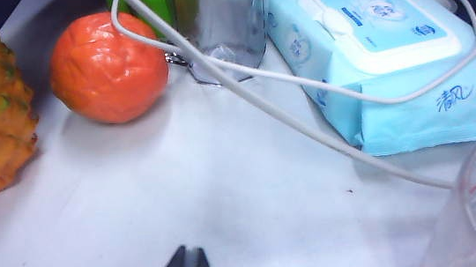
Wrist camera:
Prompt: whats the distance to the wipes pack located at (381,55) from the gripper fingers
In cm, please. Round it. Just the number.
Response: 21

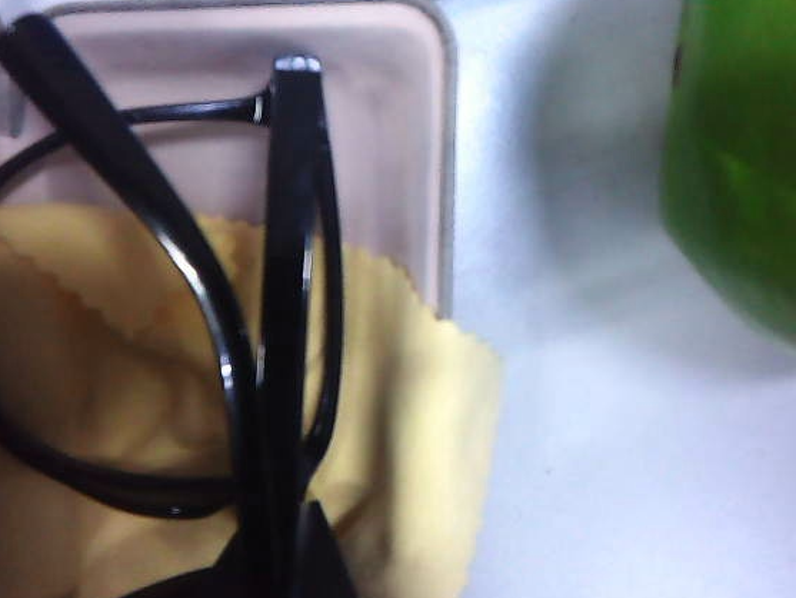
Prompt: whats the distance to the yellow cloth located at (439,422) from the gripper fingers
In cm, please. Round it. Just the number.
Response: 3

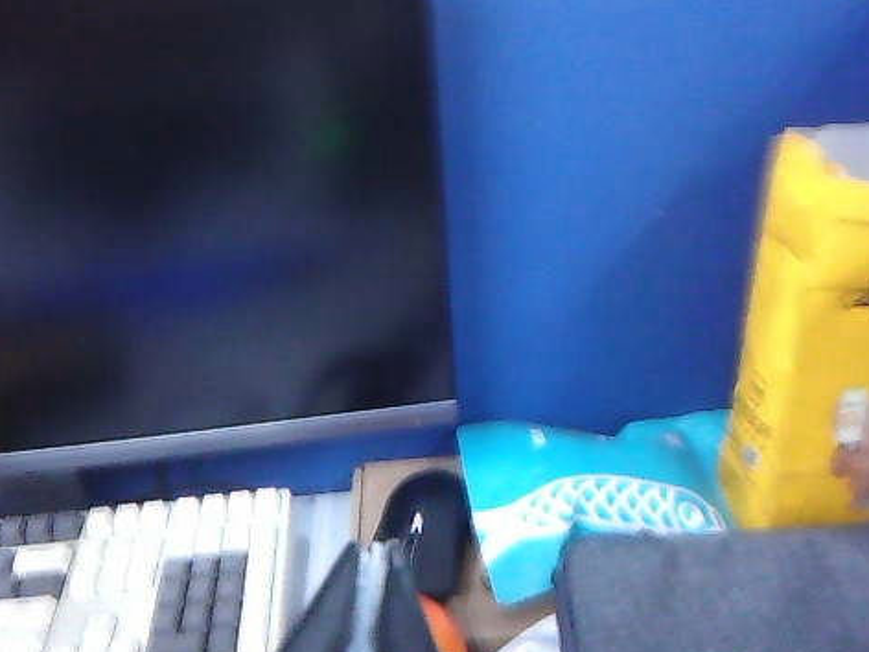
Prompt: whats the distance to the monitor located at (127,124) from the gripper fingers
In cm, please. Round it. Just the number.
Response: 36

